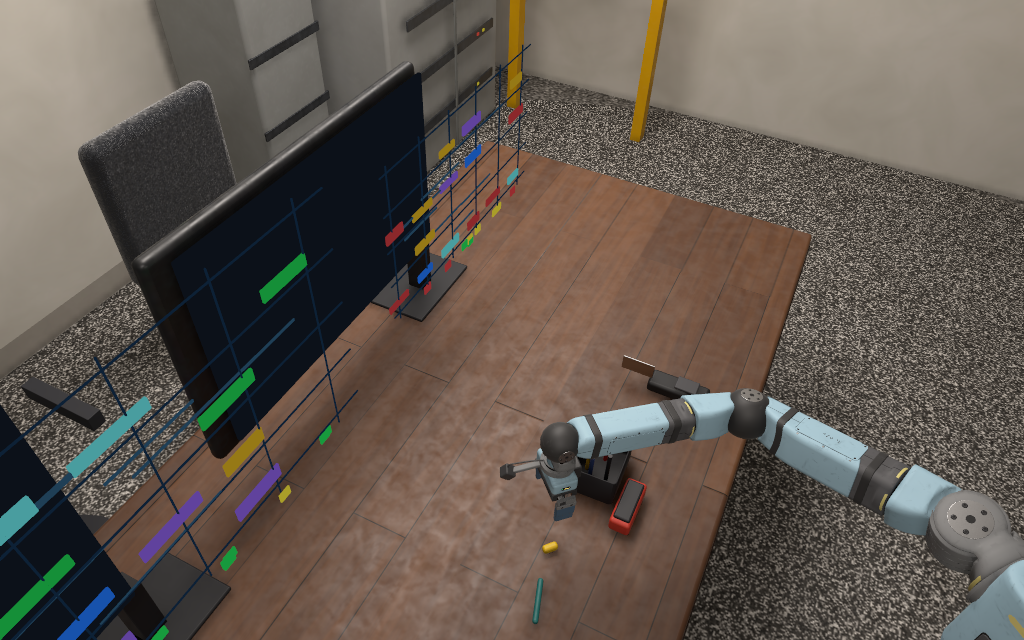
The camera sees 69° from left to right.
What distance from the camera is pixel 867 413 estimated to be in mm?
2918

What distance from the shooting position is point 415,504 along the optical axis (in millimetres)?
1726

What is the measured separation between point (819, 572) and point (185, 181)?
2480mm

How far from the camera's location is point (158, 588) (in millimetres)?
1552

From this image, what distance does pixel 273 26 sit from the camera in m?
2.945

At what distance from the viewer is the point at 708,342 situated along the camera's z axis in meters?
2.133

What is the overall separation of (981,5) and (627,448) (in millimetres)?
3402

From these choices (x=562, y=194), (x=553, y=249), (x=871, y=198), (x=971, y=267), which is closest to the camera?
(x=553, y=249)

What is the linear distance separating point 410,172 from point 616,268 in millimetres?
787

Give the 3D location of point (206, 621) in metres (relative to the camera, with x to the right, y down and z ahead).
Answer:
(-0.625, 0.617, 1.518)

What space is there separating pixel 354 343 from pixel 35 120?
1.618m

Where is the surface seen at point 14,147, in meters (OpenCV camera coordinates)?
(-1.775, -0.615, 2.647)

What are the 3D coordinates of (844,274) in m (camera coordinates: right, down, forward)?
(1.577, -0.216, 3.520)

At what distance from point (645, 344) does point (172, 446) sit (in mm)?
1766

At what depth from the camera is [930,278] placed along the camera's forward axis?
351.8 centimetres

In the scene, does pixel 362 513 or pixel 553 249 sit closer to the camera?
pixel 362 513

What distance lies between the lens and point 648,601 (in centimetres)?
157.7

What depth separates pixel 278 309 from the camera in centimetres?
155.6

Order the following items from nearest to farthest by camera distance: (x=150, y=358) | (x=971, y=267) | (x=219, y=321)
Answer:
(x=219, y=321), (x=150, y=358), (x=971, y=267)

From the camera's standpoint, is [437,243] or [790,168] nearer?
[437,243]

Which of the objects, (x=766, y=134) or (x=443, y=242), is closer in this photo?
(x=443, y=242)

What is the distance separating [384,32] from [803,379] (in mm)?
2308

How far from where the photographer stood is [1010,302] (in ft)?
11.199
